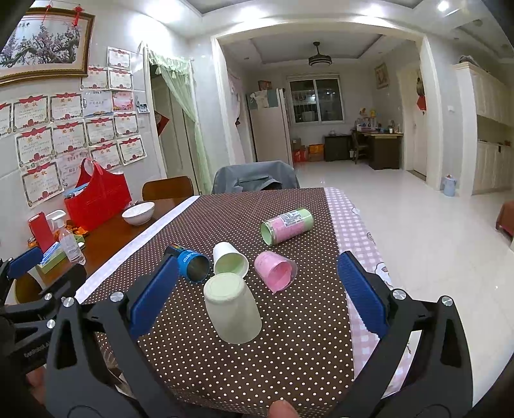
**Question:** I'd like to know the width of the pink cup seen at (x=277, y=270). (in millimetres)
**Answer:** The breadth of the pink cup seen at (x=277, y=270) is about 62mm.

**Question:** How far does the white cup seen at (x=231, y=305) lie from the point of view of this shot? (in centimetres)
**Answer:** The white cup seen at (x=231, y=305) lies at roughly 22.7cm from the camera.

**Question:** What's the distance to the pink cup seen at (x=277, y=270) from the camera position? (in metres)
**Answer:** The z-distance from the camera to the pink cup seen at (x=277, y=270) is 0.350m.

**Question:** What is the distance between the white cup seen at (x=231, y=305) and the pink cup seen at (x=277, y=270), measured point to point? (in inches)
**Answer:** The pink cup seen at (x=277, y=270) lies at a distance from the white cup seen at (x=231, y=305) of about 5.6in.

